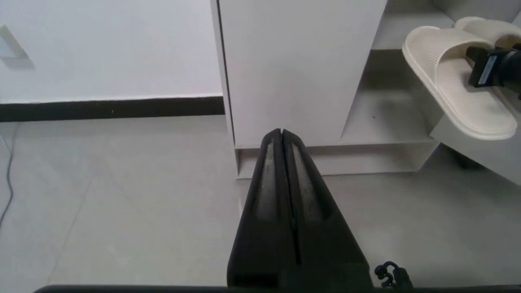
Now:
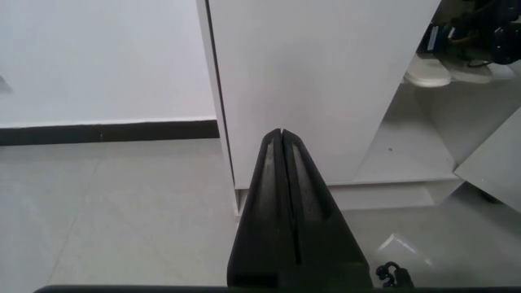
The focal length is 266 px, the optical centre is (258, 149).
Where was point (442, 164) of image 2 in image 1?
[418, 128]
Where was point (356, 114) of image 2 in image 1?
[339, 73]
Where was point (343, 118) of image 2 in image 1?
[328, 77]
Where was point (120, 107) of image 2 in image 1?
[131, 83]
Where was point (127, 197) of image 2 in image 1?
[137, 165]
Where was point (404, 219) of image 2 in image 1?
[388, 182]
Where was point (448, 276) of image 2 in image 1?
[425, 228]
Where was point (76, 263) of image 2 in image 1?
[93, 219]
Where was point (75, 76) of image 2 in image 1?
[92, 54]
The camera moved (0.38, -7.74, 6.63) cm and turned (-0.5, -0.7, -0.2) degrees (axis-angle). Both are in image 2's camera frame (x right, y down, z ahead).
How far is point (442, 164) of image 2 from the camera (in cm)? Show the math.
In image 1: (418, 128)
Lens distortion: small
Without the rotation = (418, 128) rotated by (0.5, 0.7, 0.2) degrees = (423, 126)
Parallax in y = 126 − 164 = -38 px
Pixels from centre = 126 − 149 = -23 px
Depth = (focal length × move down − pixels from centre × move ahead) ÷ parallax = (266 × (-7.74) − (-23) × 6.63) ÷ (-38) = (-2058.84 − (-152.49)) ÷ (-38) = -1906.35 ÷ (-38) = 50.2 cm
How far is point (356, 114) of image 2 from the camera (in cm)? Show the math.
In image 1: (339, 73)
Lens distortion: small
Without the rotation = (339, 73) rotated by (0.5, 0.7, 0.2) degrees = (343, 70)
Parallax in y = 70 − 114 = -44 px
Pixels from centre = 70 − 149 = -79 px
Depth = (focal length × move down − pixels from centre × move ahead) ÷ parallax = (266 × (-7.74) − (-79) × 6.63) ÷ (-44) = (-2058.84 − (-523.77)) ÷ (-44) = -1535.07 ÷ (-44) = 34.9 cm
